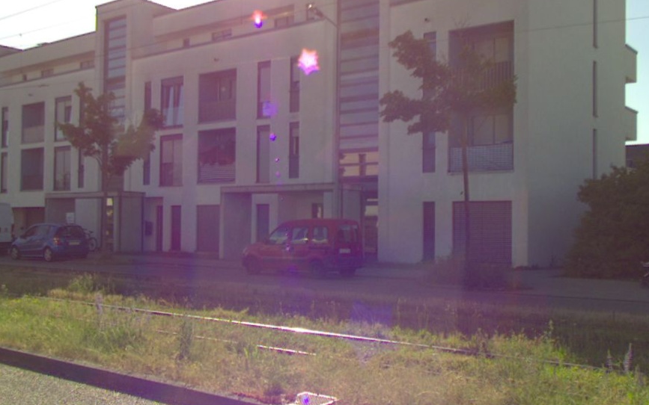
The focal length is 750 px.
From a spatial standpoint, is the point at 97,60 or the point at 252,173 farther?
the point at 97,60

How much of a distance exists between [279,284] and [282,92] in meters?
14.0

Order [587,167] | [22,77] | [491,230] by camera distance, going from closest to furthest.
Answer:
[491,230] → [587,167] → [22,77]

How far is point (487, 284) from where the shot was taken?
1882 cm

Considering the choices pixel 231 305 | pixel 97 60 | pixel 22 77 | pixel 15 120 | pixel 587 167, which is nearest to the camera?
pixel 231 305

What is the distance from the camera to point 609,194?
78.0 feet

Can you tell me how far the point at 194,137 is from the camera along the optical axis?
35.6 metres

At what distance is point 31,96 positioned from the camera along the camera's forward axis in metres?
44.1

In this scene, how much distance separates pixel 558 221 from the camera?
28316 mm

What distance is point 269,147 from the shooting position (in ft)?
108

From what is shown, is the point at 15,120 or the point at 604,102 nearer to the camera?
the point at 604,102

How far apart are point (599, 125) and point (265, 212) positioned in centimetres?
1468

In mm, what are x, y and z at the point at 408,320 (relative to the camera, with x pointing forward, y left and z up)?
(12055, -1333, -1831)

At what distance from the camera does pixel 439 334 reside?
1042 cm

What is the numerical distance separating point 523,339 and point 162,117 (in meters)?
30.2

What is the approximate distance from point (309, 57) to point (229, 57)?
4.71m

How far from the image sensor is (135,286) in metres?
17.7

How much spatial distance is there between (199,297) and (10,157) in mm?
34708

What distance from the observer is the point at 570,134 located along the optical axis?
29.5 m

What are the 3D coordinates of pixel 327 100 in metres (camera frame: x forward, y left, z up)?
(30.88, -0.10, 4.09)

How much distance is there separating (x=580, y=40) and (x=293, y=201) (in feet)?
44.1

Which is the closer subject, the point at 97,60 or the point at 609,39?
the point at 609,39

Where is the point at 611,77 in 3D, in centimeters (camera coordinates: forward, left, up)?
(3400, -1265, 540)
